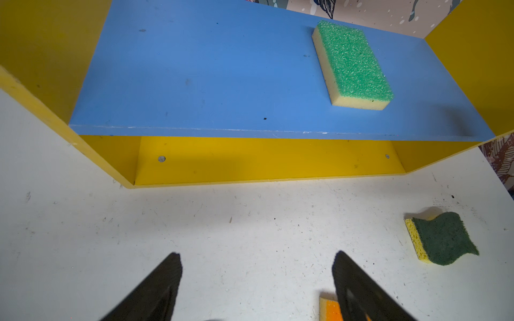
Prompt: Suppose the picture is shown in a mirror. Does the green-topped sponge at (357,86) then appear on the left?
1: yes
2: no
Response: 1: yes

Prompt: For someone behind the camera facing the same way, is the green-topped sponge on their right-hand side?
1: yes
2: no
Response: 1: yes

